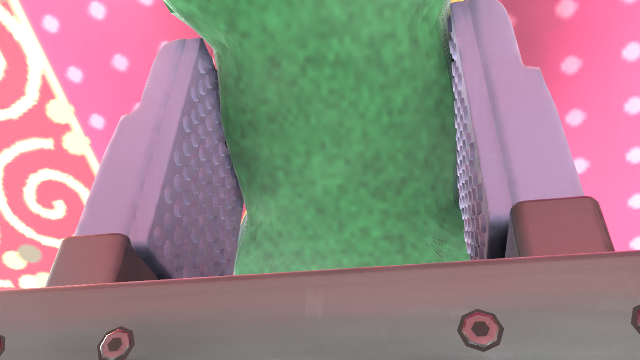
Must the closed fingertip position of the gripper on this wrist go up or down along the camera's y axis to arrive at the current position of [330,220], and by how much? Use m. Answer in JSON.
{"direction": "down", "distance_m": 0.031}

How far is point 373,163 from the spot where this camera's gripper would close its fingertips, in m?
0.022

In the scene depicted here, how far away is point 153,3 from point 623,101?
0.120m

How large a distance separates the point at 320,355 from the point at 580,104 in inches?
4.32

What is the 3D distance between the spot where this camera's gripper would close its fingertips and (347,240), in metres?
0.035

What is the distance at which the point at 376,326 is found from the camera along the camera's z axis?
64mm

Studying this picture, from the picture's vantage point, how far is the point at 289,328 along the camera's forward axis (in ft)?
0.216

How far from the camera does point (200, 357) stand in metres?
0.066

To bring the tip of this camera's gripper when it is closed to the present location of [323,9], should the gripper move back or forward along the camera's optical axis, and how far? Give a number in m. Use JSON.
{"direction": "back", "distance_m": 0.023}

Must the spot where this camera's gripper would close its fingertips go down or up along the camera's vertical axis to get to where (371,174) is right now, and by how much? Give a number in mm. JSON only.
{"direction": "down", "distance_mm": 20}

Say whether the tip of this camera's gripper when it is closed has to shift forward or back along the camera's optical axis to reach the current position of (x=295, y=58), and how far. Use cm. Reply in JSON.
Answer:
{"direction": "back", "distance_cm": 1.8}

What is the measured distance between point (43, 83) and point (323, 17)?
0.091 metres

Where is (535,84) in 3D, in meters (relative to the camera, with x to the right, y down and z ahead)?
(0.035, -0.016, 0.092)

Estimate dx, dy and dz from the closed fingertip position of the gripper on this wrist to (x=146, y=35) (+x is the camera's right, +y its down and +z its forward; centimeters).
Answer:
(-4.9, -1.6, 1.6)

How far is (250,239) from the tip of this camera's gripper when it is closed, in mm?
41

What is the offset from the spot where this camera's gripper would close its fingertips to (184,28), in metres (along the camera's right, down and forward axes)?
(-0.038, -0.017, 0.014)

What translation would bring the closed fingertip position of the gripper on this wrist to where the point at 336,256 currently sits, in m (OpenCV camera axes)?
(0.000, 0.039, 0.003)

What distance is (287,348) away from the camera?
0.211 feet

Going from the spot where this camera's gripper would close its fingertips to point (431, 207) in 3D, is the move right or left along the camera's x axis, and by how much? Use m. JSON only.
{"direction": "right", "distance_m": 0.021}

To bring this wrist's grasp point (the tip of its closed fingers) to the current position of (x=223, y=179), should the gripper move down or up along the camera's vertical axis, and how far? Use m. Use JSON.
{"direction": "down", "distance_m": 0.021}
